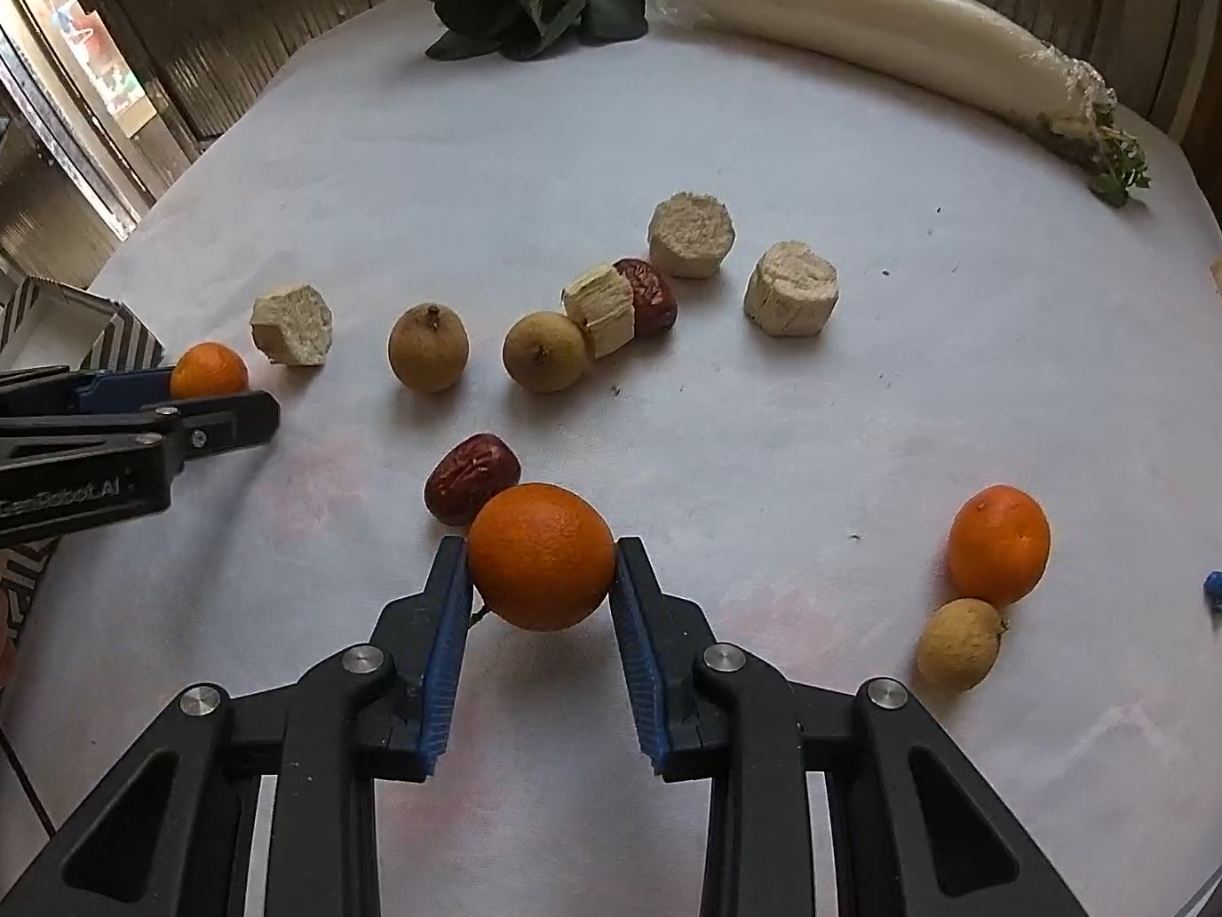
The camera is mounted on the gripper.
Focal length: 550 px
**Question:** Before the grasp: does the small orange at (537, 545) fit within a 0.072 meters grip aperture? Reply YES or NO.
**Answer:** YES

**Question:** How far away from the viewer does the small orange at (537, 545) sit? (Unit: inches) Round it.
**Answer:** 4 inches

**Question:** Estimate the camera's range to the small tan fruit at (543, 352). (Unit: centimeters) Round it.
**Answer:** 15 centimeters

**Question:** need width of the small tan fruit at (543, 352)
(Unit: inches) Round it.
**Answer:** 1 inch

